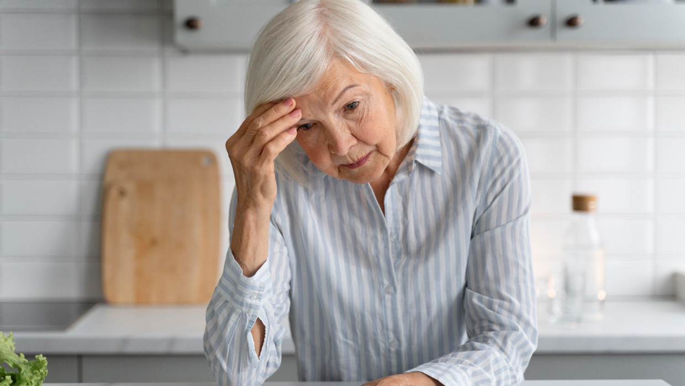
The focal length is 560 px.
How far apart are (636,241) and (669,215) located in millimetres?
138

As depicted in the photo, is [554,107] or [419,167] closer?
[419,167]

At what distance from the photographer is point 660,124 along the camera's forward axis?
72.9 inches

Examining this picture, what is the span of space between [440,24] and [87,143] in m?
1.20

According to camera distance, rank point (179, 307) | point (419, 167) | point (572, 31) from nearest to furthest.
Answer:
point (419, 167)
point (572, 31)
point (179, 307)

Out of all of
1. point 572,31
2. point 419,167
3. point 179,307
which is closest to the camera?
point 419,167

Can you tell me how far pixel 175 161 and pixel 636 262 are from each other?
5.15 ft

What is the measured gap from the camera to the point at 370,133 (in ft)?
2.75

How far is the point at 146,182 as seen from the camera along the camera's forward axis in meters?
1.82

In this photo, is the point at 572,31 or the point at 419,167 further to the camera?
the point at 572,31

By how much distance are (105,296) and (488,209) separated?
1.36 meters

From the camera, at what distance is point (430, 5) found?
1496 mm

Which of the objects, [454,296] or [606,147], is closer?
[454,296]

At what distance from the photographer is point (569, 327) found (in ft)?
5.00

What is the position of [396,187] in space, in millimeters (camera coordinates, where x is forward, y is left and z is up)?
(1000, -96, 10)

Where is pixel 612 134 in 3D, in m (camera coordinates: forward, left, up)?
(1.86, -0.89, 0.19)

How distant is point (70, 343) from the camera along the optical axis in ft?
4.78

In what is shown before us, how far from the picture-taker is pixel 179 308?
1.76 m

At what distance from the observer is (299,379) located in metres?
1.13

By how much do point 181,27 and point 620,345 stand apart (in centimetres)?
143

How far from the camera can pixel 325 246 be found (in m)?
1.01

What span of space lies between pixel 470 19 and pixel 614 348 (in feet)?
3.09

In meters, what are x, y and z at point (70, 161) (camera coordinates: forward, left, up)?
(1.87, 0.90, 0.10)
